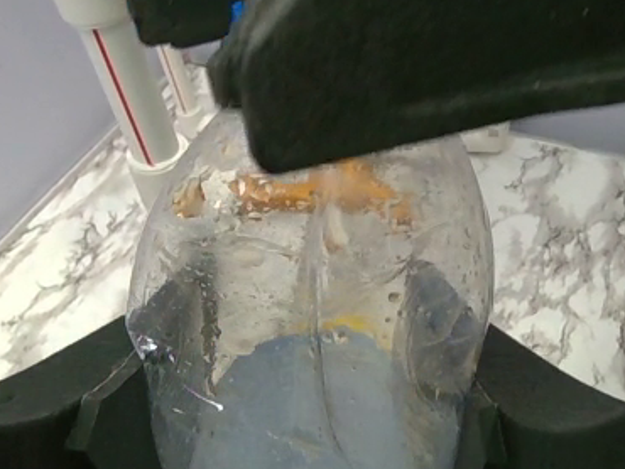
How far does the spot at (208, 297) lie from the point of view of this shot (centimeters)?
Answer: 8.5 cm
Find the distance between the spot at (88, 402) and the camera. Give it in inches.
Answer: 3.0 in
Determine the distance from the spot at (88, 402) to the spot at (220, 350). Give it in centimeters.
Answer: 1.6 cm
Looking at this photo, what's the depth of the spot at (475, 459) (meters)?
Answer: 0.073 m
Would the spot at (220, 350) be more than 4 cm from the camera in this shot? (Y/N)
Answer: Y
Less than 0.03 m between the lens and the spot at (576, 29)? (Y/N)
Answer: N
